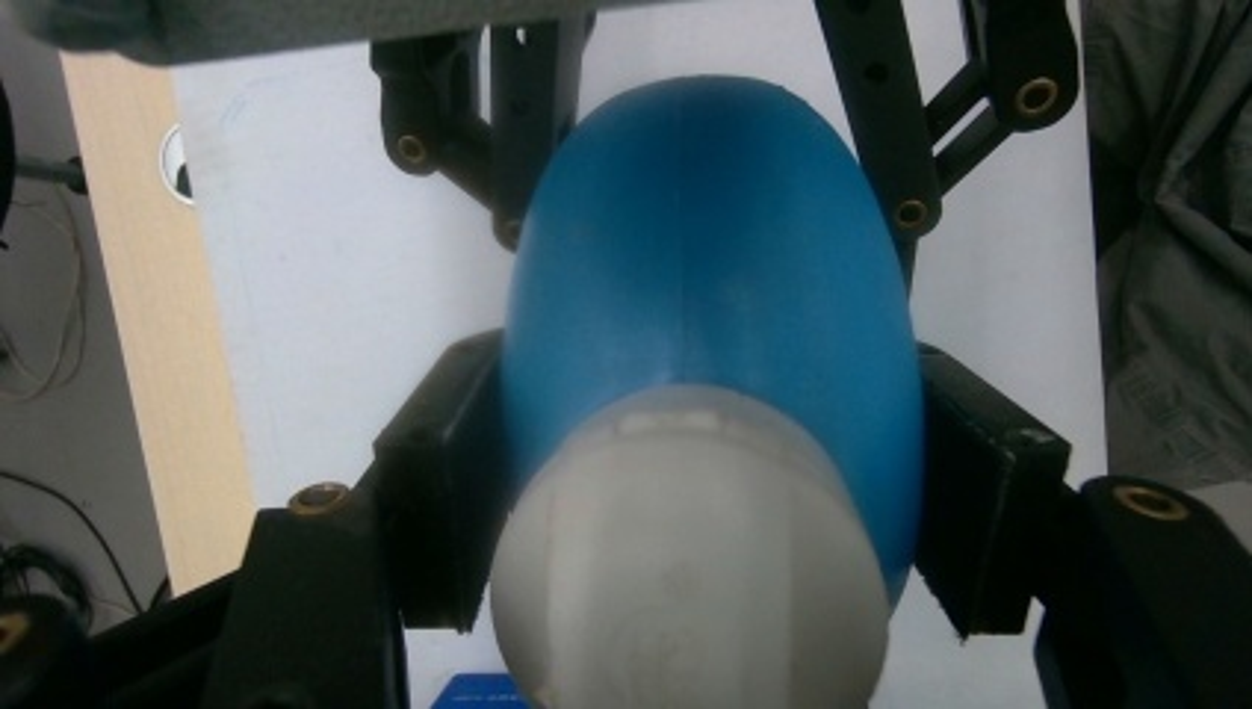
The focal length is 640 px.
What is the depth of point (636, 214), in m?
0.057
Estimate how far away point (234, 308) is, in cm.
39.6
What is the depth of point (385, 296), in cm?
38.2
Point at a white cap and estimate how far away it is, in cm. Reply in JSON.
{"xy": [689, 595], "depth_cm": 3.5}
